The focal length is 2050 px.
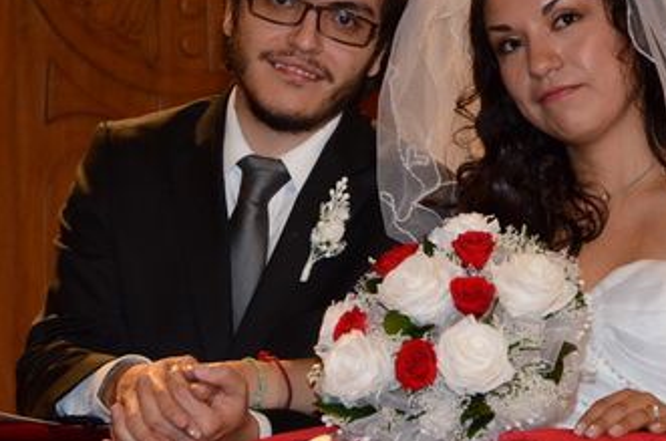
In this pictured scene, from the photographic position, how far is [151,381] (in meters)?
3.09

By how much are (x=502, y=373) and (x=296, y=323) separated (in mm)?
1052

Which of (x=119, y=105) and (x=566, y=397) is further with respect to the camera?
(x=119, y=105)

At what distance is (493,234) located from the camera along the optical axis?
9.11 ft

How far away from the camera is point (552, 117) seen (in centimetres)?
343

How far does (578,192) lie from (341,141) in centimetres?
46

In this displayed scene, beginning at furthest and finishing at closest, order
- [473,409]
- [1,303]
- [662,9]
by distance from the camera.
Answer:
[1,303], [662,9], [473,409]

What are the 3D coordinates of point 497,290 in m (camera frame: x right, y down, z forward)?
(0.22, 0.09, 2.68)

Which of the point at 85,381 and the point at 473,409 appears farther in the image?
the point at 85,381

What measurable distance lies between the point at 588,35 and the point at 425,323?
2.85ft

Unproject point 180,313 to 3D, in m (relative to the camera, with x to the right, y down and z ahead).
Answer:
(-0.27, 0.16, 3.66)

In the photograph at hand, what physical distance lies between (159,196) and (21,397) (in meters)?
0.44

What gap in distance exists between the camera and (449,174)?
12.2ft

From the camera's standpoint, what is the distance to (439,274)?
2.68 meters

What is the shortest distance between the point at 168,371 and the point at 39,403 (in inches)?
19.6

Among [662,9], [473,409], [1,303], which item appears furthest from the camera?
[1,303]

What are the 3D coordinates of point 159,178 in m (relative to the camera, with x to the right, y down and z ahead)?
(-0.32, -0.08, 3.76)

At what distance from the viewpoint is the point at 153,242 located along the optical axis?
12.2ft

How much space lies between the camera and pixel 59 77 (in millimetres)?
5596

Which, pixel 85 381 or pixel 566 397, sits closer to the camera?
pixel 566 397

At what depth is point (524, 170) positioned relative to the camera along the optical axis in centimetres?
368

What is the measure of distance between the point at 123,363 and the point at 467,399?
3.12 ft

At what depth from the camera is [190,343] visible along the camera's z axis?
3637 mm
